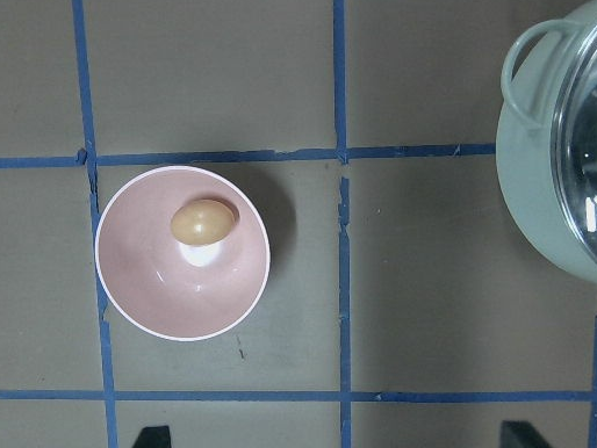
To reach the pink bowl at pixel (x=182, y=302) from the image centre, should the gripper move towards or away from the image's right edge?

away from

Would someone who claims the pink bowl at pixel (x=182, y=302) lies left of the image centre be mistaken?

no

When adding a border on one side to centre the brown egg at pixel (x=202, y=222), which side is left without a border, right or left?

right

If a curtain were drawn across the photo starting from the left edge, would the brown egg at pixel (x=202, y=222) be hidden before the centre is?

yes

